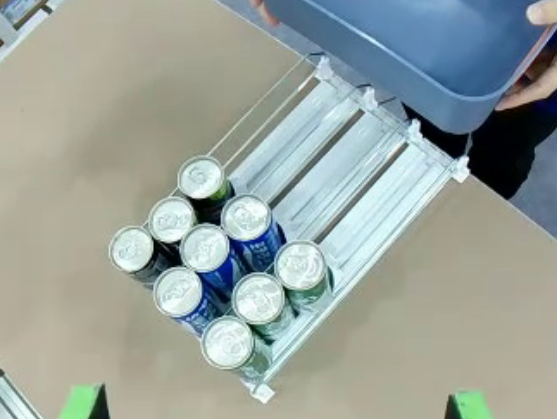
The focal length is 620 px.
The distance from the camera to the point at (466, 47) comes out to 0.57 m.
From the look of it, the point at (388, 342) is 0.71 m from the camera.
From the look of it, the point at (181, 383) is 0.72 m from the camera.
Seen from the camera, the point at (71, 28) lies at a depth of 0.93 m.
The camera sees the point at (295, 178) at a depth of 0.79 m.
